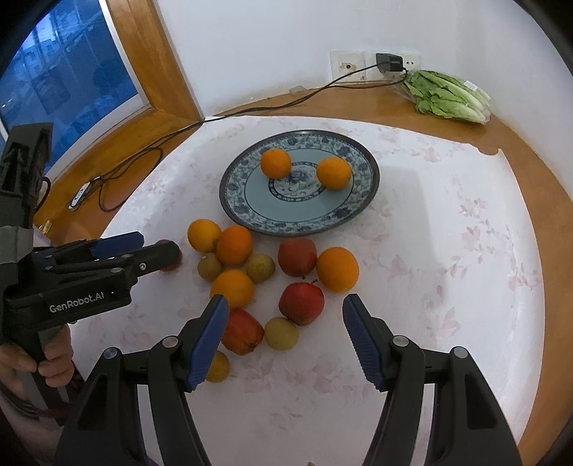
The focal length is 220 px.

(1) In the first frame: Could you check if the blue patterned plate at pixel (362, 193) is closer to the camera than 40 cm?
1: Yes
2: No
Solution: 1
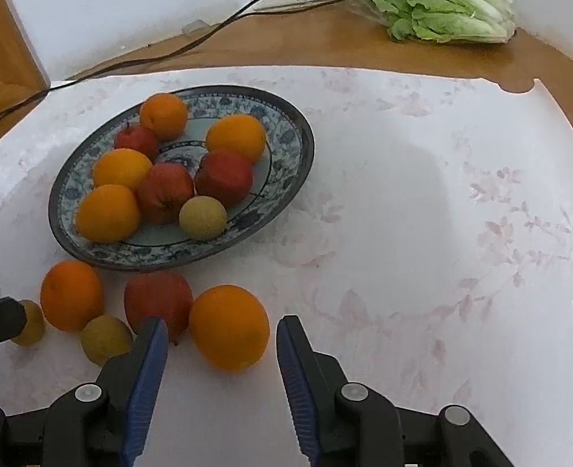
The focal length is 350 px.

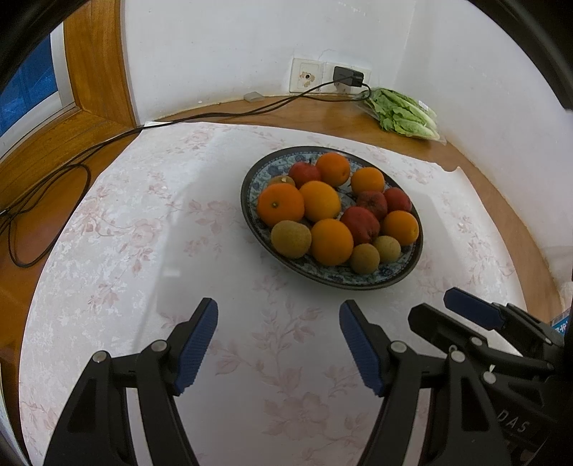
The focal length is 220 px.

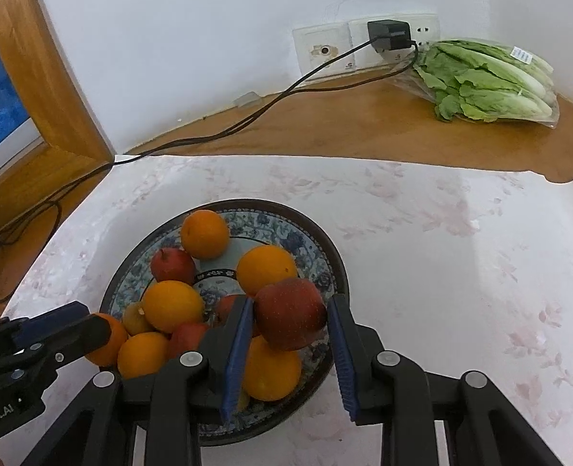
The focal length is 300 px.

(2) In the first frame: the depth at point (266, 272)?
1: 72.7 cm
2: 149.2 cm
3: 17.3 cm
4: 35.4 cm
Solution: 3
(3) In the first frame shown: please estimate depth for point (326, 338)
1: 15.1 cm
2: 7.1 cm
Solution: 1
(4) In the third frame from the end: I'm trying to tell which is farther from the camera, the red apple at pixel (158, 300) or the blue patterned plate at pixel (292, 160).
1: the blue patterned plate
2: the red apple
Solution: 1
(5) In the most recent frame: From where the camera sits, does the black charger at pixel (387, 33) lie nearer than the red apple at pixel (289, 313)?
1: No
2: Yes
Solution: 1
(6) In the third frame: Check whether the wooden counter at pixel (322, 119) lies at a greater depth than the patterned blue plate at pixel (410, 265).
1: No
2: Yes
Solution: 2
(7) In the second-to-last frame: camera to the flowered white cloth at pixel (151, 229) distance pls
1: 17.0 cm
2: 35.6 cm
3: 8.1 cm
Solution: 1
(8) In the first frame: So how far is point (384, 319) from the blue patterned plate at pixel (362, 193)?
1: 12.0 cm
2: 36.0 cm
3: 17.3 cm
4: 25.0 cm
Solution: 1
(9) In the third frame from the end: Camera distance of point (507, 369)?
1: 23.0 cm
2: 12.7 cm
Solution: 2
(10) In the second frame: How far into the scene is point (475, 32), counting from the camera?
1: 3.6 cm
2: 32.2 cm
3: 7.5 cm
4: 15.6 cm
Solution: 2
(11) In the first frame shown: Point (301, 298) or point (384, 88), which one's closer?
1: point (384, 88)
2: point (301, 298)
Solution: 2
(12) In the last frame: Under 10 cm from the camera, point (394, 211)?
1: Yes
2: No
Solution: 2
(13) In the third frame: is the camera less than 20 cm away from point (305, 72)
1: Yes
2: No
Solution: 2
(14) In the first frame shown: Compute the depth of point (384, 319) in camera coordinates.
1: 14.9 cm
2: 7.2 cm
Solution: 1
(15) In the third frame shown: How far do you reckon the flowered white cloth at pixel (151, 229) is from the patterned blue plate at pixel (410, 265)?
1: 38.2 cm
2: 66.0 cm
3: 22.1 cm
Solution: 3
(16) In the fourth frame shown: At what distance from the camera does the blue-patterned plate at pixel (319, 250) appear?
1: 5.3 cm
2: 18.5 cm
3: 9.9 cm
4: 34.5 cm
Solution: 2
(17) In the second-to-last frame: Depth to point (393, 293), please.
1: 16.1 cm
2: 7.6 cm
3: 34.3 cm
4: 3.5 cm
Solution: 1
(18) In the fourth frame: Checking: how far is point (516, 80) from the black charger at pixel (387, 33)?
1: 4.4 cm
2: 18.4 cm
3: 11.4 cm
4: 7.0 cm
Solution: 2
